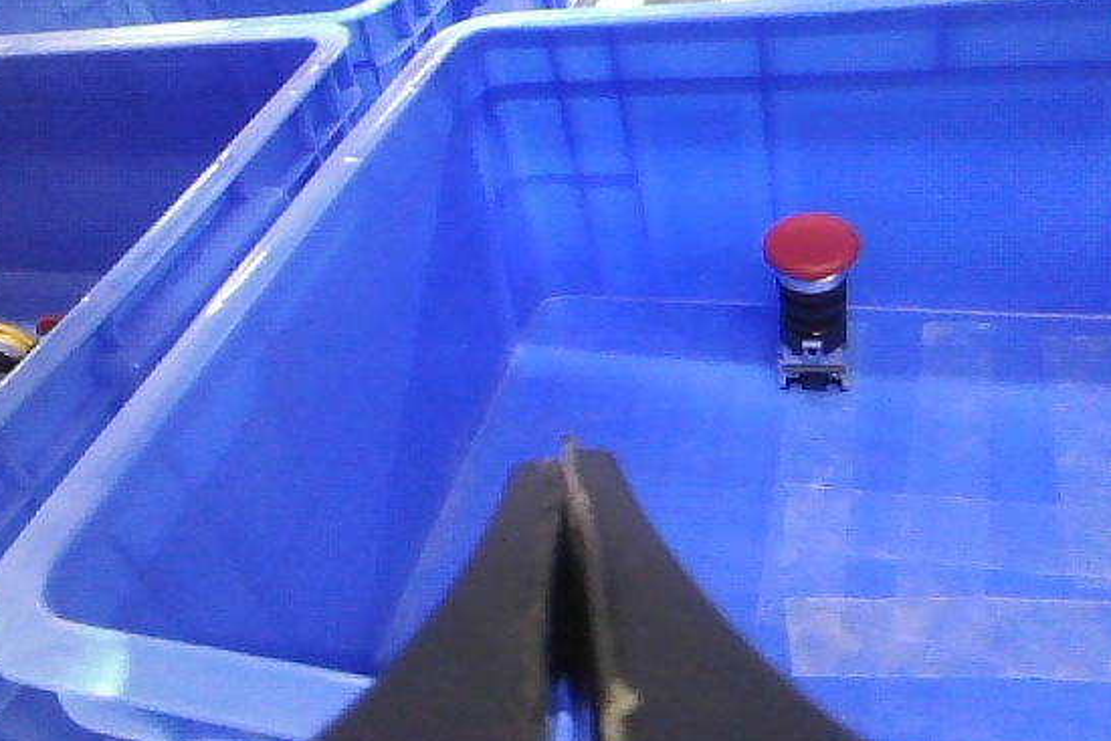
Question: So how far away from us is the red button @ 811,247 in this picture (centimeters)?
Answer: Approximately 41.7 cm.

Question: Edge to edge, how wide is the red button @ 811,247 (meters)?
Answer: It measures about 0.039 m.

